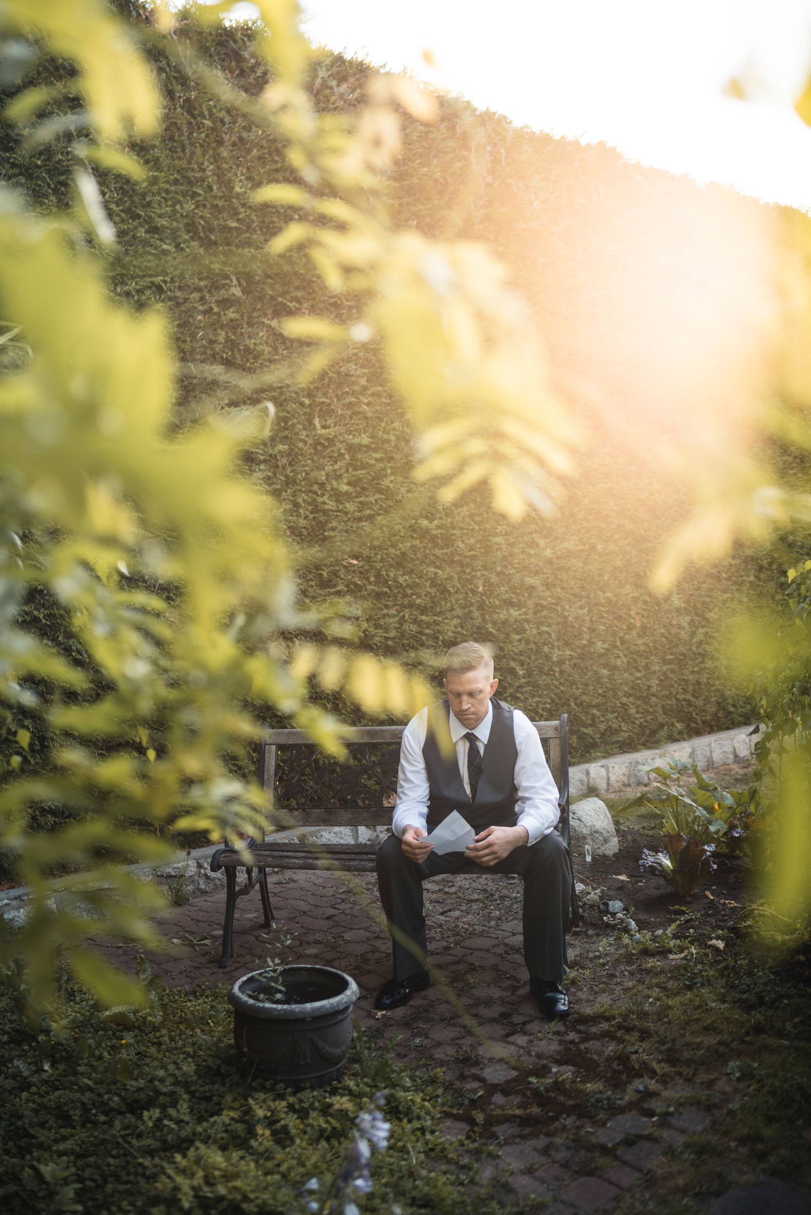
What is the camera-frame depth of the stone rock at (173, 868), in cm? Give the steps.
Opposite edges: (153, 869), (196, 867)
Real size across the view ≈ 25.0 cm
Size in pixels = √((196 - 153)² + (869 - 867)²) = 43 px
Focal length ≈ 800 px
Distance = focal length × real size / size in pixels = 800 × 25.0 / 43 = 465.1 cm
